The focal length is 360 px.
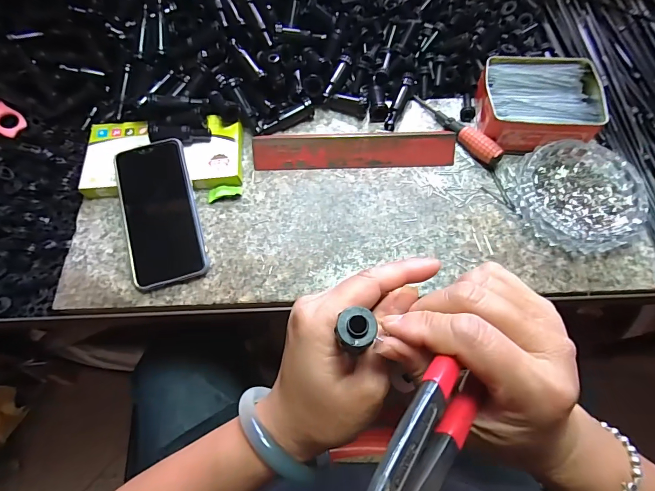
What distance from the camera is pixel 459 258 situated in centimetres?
37.5

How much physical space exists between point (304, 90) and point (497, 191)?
258 millimetres

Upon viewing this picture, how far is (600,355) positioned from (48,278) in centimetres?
130.3

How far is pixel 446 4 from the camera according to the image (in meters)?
0.478

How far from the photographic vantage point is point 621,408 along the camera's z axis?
100.9 centimetres

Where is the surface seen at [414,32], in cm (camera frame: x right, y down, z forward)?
(11.3, -27.7, 46.8)

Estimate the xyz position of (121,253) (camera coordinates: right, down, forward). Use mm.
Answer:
(-224, 9, 391)

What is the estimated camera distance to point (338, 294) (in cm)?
18.8

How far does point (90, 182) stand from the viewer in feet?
1.327

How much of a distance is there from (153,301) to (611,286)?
0.459m

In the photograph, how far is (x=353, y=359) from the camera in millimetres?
183

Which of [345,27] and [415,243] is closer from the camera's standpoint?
[415,243]

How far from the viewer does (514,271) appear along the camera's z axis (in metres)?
0.368

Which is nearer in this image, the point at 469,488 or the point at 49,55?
the point at 469,488

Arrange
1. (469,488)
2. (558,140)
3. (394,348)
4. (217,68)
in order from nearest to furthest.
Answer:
(394,348) < (469,488) < (558,140) < (217,68)

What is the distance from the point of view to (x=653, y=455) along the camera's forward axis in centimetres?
98.0

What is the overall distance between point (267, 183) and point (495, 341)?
0.325 metres

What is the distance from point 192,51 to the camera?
0.433m

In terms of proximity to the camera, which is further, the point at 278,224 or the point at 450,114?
the point at 450,114

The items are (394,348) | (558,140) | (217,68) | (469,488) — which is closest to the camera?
(394,348)

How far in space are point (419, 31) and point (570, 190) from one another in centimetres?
27.8

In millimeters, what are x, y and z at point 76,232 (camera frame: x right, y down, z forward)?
(-280, -14, 402)

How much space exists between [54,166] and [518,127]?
0.554 metres
